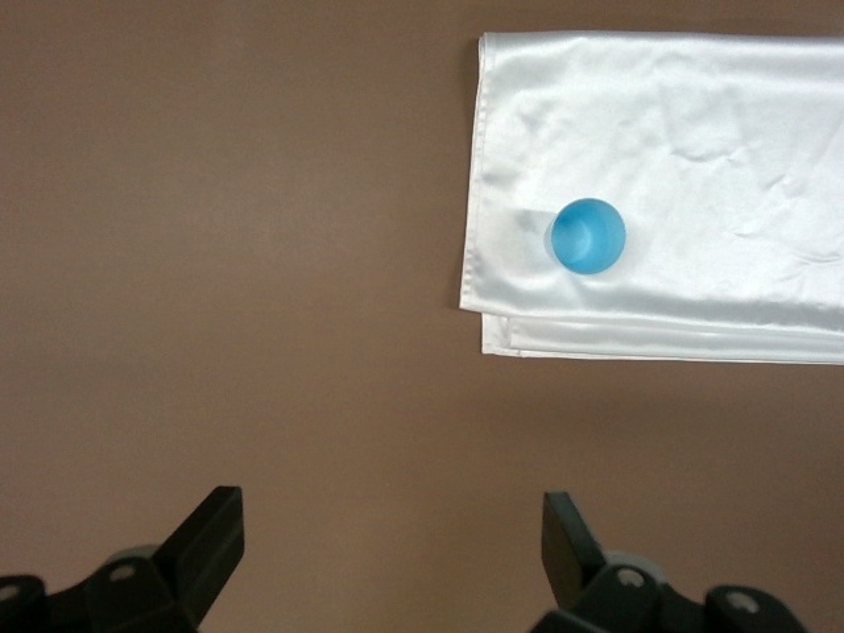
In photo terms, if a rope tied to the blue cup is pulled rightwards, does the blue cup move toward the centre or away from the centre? Away from the centre.
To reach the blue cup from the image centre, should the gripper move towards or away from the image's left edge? Away from.
